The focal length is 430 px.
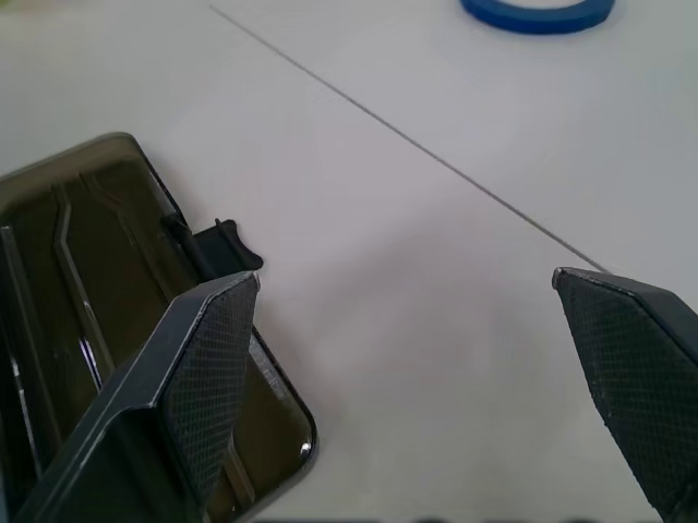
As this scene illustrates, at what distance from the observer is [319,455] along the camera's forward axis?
147 mm

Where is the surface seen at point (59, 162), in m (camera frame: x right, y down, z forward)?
(-0.163, -0.056, 0.245)

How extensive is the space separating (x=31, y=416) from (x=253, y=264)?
0.104 meters

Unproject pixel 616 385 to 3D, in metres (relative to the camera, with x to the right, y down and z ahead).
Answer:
(0.050, 0.023, 0.078)

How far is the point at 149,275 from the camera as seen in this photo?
7.74 inches

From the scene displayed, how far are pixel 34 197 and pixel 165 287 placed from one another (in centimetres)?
10.6

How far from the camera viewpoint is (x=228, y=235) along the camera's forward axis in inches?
8.10

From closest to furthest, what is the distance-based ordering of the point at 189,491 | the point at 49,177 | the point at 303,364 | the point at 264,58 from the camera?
the point at 189,491
the point at 303,364
the point at 49,177
the point at 264,58

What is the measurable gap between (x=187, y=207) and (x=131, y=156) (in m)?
0.048

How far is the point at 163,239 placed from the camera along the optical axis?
20.7 centimetres

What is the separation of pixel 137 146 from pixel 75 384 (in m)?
0.140

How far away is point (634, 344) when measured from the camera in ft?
0.239

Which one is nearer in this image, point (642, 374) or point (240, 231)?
point (642, 374)

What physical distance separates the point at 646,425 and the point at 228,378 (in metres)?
0.072

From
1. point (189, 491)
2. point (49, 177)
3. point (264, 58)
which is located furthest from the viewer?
point (264, 58)

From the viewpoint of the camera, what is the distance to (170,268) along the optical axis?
0.197 metres

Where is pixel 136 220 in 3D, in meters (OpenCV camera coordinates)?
(-0.104, -0.020, 0.215)

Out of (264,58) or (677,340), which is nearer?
(677,340)

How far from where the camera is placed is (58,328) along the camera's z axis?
0.185 m

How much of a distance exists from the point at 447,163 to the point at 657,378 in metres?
0.186

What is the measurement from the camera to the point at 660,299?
0.073m

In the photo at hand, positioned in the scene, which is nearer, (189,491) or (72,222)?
(189,491)

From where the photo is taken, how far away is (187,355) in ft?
0.209
